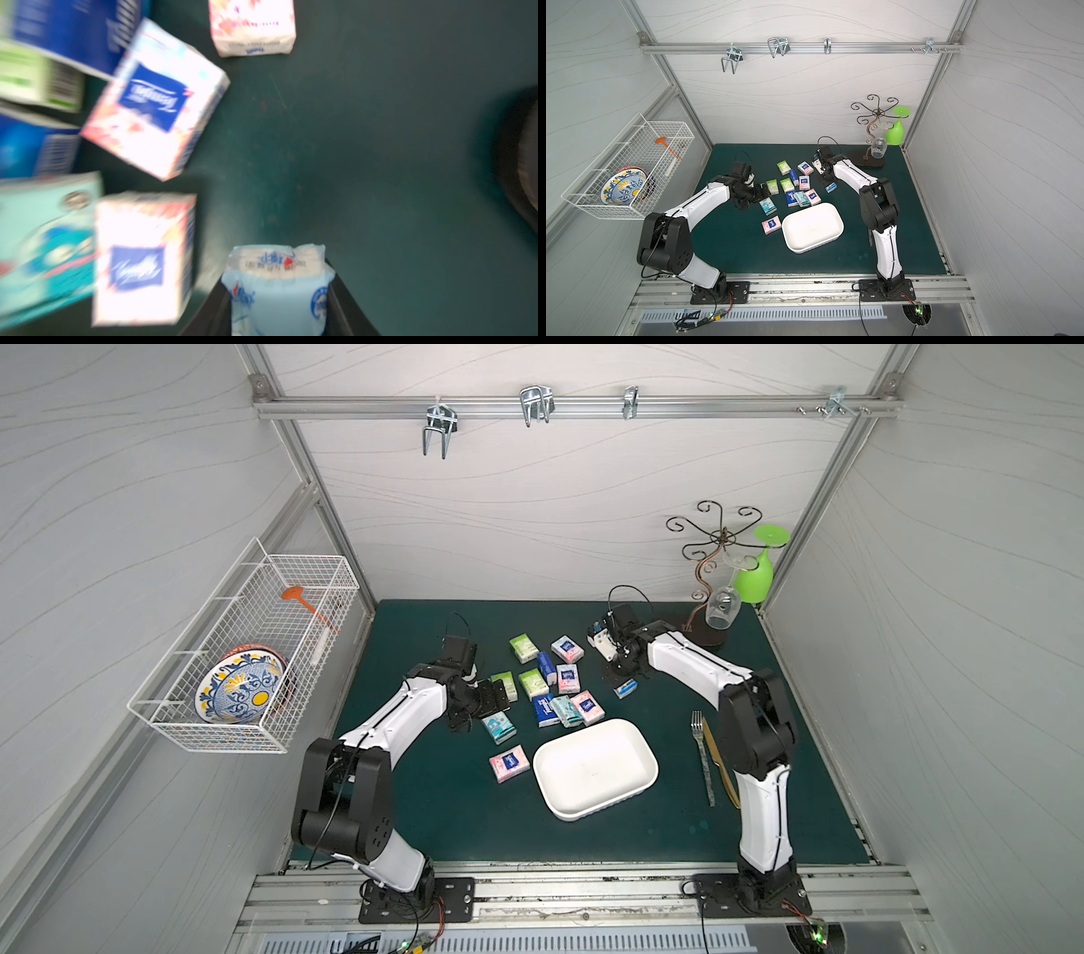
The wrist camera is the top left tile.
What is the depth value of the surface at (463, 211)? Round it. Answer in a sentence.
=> I'd estimate 7 inches.
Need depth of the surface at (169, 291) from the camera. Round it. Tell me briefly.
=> About 5 inches.
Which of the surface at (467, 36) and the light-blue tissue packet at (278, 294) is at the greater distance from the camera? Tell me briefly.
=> The surface at (467, 36).
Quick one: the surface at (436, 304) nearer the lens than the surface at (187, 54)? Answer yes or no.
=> no
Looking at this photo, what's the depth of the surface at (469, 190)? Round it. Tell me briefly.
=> 7 inches.
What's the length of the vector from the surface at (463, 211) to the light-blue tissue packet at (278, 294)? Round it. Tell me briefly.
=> About 9 inches.
